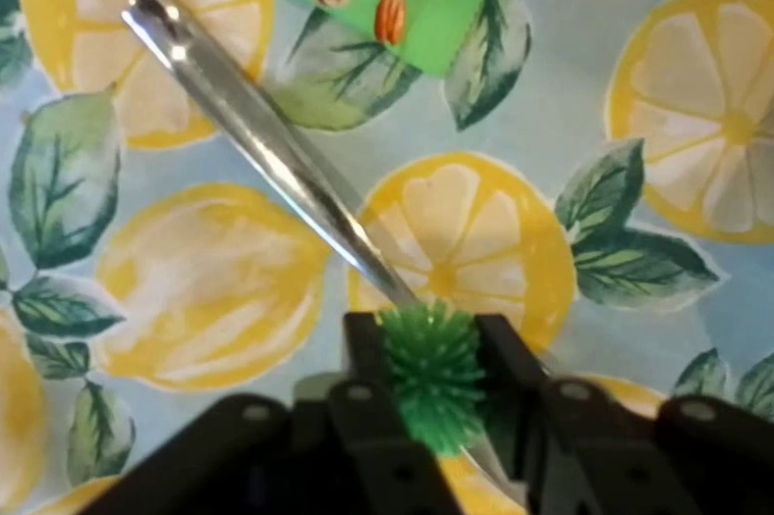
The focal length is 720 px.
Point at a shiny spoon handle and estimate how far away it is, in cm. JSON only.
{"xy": [238, 108], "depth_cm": 21.6}
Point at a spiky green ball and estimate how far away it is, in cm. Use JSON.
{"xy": [429, 331], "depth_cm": 16.3}
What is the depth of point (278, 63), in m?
0.214
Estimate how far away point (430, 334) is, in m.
0.161
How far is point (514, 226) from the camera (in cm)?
22.6
